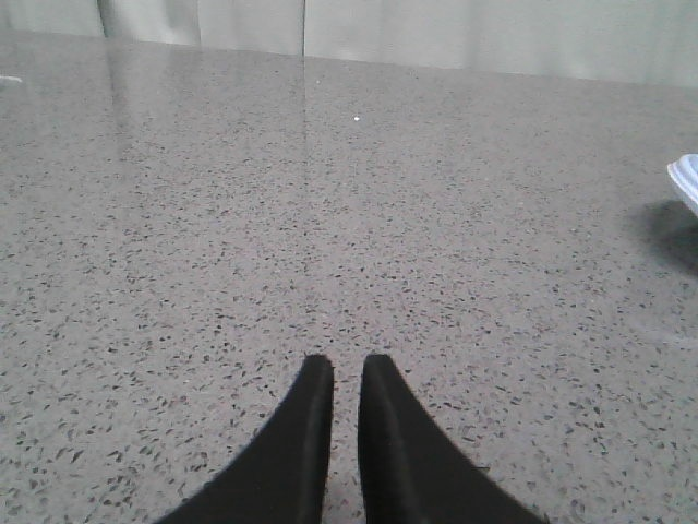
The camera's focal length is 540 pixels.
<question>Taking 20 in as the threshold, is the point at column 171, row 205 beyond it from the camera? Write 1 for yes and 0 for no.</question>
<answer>0</answer>
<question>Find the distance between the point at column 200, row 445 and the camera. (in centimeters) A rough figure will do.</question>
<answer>Approximately 17 cm</answer>
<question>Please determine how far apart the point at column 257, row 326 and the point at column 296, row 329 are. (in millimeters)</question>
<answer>Approximately 15 mm</answer>
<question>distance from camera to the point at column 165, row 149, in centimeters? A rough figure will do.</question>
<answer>Approximately 36 cm</answer>
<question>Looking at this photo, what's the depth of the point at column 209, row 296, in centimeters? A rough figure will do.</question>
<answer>Approximately 23 cm</answer>
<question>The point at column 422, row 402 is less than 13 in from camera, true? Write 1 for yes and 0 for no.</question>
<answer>1</answer>
